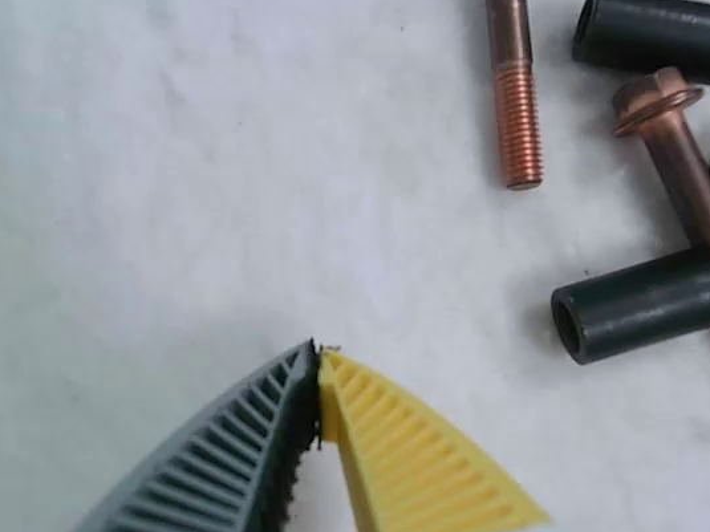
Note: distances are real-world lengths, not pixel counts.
I want to know how far point x=247, y=108 is from point x=118, y=468.
9.4 cm
Estimate the real-world distance between point x=21, y=102 and point x=627, y=65.
15.3 cm
Taking 6 cm as the threshold, is point x=669, y=437 beyond it from the camera? Reply YES or NO.
YES
